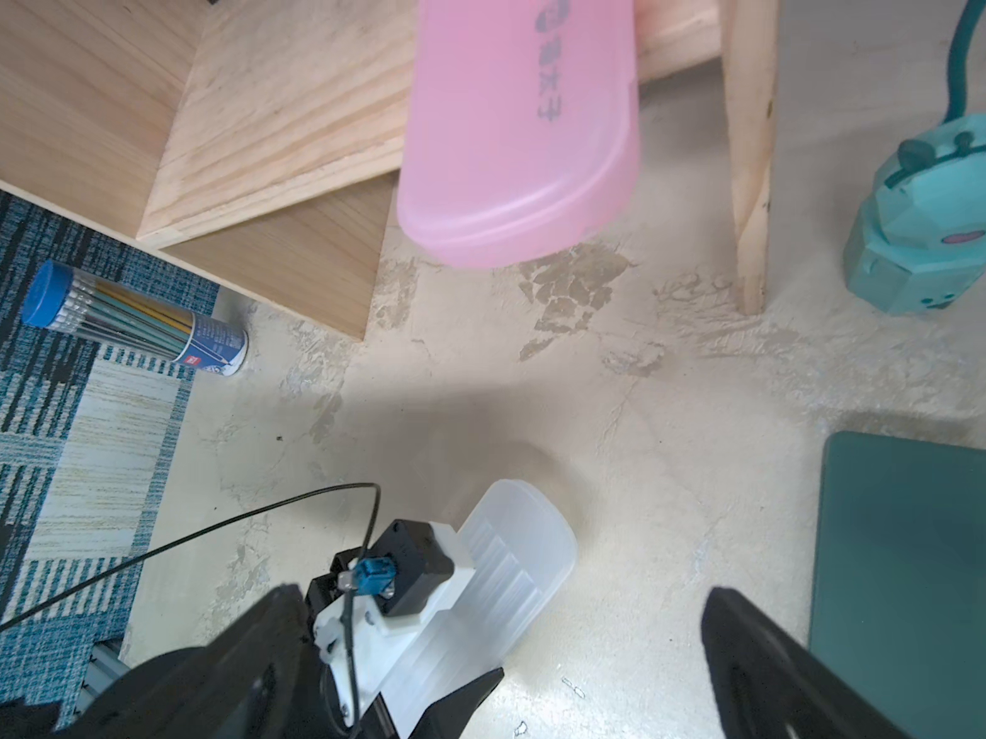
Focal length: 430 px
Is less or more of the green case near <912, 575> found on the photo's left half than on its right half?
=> less
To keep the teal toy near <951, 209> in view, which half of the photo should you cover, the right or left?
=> left
